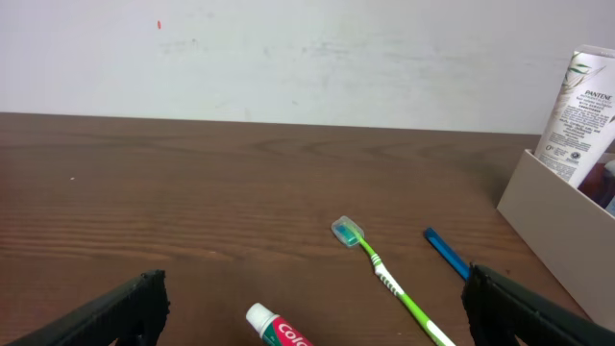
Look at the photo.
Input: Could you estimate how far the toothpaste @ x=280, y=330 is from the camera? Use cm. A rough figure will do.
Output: About 23 cm.
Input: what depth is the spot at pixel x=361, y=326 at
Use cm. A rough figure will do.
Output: The depth is 26 cm.
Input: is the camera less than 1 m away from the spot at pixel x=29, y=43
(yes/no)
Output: Yes.
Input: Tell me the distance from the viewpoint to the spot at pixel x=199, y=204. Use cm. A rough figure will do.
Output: I'd say 38 cm.
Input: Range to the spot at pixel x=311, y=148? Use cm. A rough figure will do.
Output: 53 cm or so.
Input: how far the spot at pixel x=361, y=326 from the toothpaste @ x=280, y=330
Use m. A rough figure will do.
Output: Around 0.07 m, point to point.
